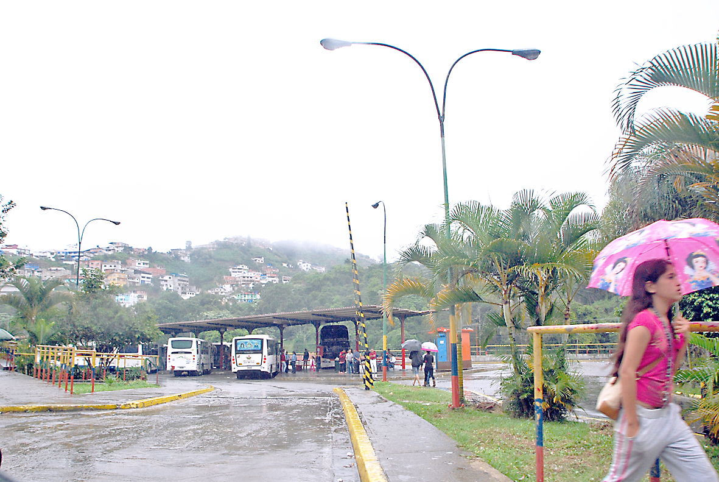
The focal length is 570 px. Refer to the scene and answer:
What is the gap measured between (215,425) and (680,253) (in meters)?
9.28

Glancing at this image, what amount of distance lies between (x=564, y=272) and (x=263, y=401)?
9.73 meters

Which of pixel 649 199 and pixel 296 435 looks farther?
pixel 649 199

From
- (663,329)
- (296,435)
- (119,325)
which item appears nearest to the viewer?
(663,329)

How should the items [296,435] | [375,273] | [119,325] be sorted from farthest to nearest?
1. [375,273]
2. [119,325]
3. [296,435]

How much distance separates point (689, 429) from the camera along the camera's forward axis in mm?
3279

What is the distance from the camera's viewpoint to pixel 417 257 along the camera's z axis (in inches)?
507

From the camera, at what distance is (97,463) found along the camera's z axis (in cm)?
717

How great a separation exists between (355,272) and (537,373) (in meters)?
16.4

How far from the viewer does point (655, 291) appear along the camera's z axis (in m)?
3.37

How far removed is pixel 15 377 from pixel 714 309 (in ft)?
85.0

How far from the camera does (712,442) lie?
21.3 feet

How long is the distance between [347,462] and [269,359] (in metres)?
27.4

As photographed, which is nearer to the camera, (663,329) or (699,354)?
(663,329)

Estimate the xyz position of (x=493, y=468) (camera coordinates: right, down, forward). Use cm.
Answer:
(142, 242, 605)

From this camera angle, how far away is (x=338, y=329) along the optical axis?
143ft

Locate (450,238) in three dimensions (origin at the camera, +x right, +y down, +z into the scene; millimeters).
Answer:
(1859, -50, 11680)

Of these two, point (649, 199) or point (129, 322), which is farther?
point (129, 322)

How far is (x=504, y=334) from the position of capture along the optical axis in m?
12.4

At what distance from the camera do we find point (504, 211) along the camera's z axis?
36.9 ft

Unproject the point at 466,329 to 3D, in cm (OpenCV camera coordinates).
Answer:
(593, 495, 3173)

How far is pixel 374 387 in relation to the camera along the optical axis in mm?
20828

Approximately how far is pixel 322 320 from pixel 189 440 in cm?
3350
